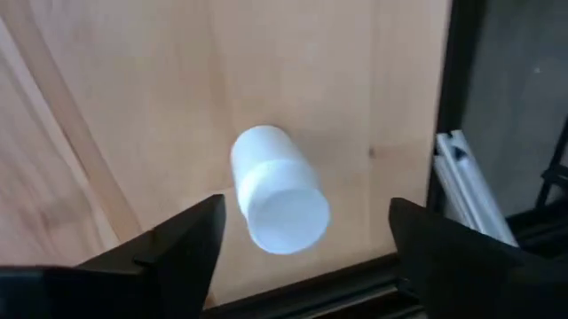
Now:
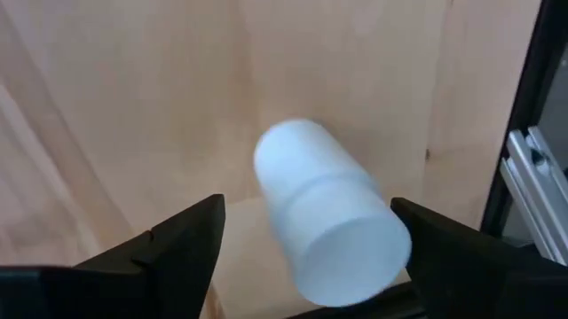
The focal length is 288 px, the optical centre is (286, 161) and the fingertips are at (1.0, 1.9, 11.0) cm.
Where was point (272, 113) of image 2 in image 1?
[243, 122]
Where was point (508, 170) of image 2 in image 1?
[438, 165]
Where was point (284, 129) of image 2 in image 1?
[251, 133]
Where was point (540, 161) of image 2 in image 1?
[461, 157]
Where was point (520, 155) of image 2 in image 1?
[445, 152]
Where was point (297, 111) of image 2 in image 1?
[263, 119]
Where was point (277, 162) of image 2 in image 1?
[244, 158]
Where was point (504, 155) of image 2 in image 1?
[436, 154]
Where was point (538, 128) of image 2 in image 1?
[459, 131]
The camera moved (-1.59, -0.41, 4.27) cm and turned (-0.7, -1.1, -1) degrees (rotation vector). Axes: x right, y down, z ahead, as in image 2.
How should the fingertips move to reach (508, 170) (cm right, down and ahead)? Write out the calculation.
Same point in image 1: (438, 165)
Lens distortion: small
Corrected for the turn = (438, 165) rotated by (0.7, 1.1, 1) degrees = (445, 164)
Disparity in x = 445 - 508 = -63 px
Pixels from centre = 445 - 286 = 159 px
Depth = (focal length * move right - pixels from centre * move ahead) / disparity = (288 * (-1.59) - 159 * 4.27) / (-63) = (-457.92 - 678.93) / (-63) = -1136.85 / (-63) = 18.0 cm
Right of the camera ≈ 14.1 cm
Down from the camera ≈ 0.6 cm
Offset = (right, down, depth) - fingertips = (14.1, 0.6, 18.0) - (1.0, 1.9, 11.0) = (13.1, -1.3, 7.0) cm
Would the fingertips close on that exact spot? no
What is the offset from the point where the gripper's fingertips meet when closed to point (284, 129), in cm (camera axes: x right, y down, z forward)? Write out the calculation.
Same point in image 1: (251, 133)
Lens distortion: small
Corrected for the turn = (251, 133) rotated by (0.7, 1.1, 1) degrees = (257, 129)
Disparity in x = 257 - 284 = -27 px
Pixels from centre = 257 - 286 = -29 px
Depth = (focal length * move right - pixels from centre * move ahead) / disparity = (288 * (-1.59) - (-29) * 4.27) / (-27) = (-457.92 - (-123.83)) / (-27) = -334.09 / (-27) = 12.4 cm
Right of the camera = (x - centre x) * depth / focal length = (284 - 286) * 12.4 / 288 = -0.1 cm
Down from the camera = (y - centre y) * depth / focal length = (129 - 161) * 12.4 / 288 = -1.4 cm
Offset = (right, down, depth) - fingertips = (-0.1, -1.4, 12.4) - (1.0, 1.9, 11.0) = (-1.1, -3.3, 1.4) cm
Would the fingertips close on that exact spot? no
